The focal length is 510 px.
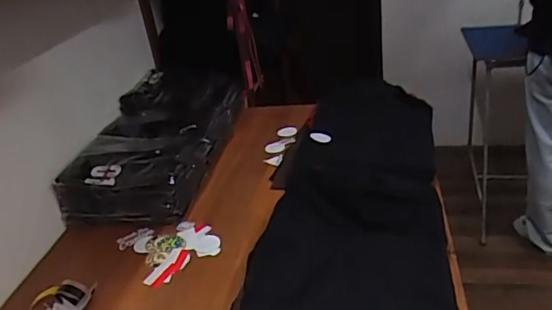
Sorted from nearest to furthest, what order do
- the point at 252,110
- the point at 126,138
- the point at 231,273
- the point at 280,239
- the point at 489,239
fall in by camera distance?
the point at 280,239 → the point at 231,273 → the point at 126,138 → the point at 252,110 → the point at 489,239

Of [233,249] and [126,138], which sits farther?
[126,138]

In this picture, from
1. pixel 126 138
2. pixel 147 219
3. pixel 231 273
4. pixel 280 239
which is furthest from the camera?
pixel 126 138

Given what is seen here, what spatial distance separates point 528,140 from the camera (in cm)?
209.7

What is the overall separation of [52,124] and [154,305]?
2.693ft

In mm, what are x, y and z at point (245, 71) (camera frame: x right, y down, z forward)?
(-96, -266, 1626)

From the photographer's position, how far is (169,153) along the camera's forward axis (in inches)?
48.36

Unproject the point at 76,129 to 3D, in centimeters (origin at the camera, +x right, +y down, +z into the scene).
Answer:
(-61.6, -7.9, 158.1)

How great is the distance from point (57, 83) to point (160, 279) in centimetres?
77.8

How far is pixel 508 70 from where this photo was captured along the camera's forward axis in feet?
6.802

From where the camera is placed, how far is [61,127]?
5.129ft

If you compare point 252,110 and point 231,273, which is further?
point 252,110

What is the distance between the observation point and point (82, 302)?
3.225 ft

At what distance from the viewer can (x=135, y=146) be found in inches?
50.92

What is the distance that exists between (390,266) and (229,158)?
0.579 m

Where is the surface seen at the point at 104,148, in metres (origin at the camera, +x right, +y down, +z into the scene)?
(-0.425, -0.015, 1.269)

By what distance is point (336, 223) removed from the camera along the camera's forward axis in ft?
3.332

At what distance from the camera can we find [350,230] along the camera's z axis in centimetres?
100.8

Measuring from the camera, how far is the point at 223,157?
139.0 cm

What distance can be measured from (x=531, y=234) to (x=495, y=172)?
425mm

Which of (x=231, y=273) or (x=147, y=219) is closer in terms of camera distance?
(x=231, y=273)

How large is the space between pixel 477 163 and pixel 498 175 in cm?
12.2

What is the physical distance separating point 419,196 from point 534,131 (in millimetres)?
1255
